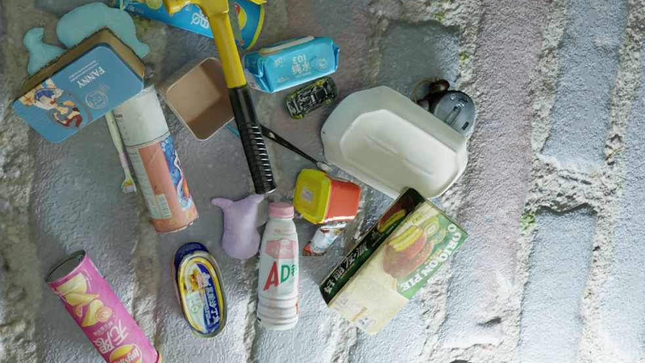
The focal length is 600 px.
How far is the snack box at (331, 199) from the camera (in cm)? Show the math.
Opposite edges: (293, 196), (360, 196)
Actual size parallel to the image plane ≈ 10.7 cm
Size in pixels = 360 − 293 = 67 px
Depth = focal length × actual size / size in pixels = 600 × 10.7 / 67 = 95.8 cm
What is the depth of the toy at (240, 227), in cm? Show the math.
Opposite edges: (247, 196), (247, 259)
Actual size parallel to the image plane ≈ 9.9 cm
Size in pixels = 259 − 196 = 63 px
Depth = focal length × actual size / size in pixels = 600 × 9.9 / 63 = 94.3 cm
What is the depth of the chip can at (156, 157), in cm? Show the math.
Opposite edges: (133, 97), (179, 231)
Actual size parallel to the image plane ≈ 20.7 cm
Size in pixels = √((179 − 133)² + (231 − 97)²) = 142 px
Depth = focal length × actual size / size in pixels = 600 × 20.7 / 142 = 87.5 cm
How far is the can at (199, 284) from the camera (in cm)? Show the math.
Opposite edges: (188, 242), (209, 337)
Actual size parallel to the image plane ≈ 15.3 cm
Size in pixels = √((209 − 188)² + (337 − 242)²) = 97 px
Depth = focal length × actual size / size in pixels = 600 × 15.3 / 97 = 94.6 cm
